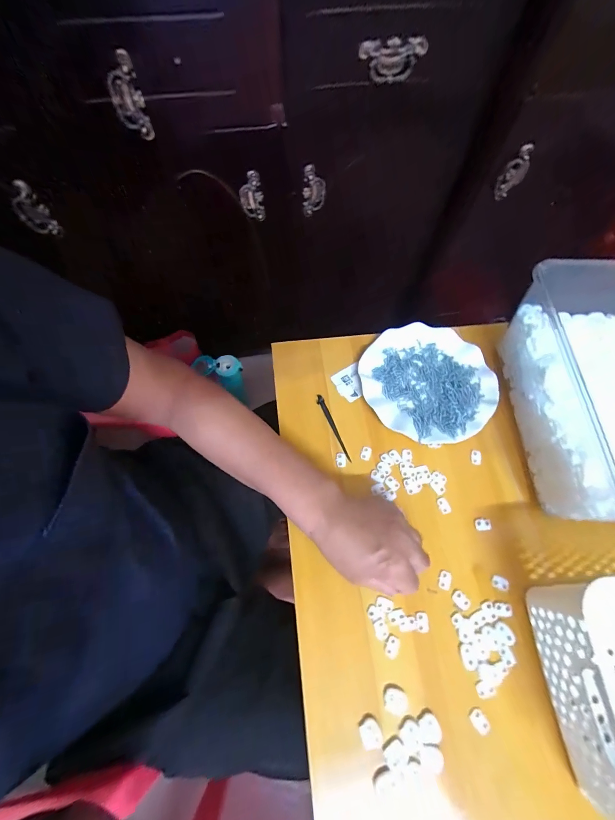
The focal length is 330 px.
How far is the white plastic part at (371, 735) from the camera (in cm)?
31.7
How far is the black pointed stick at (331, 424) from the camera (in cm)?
44.8
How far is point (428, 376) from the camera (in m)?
0.456
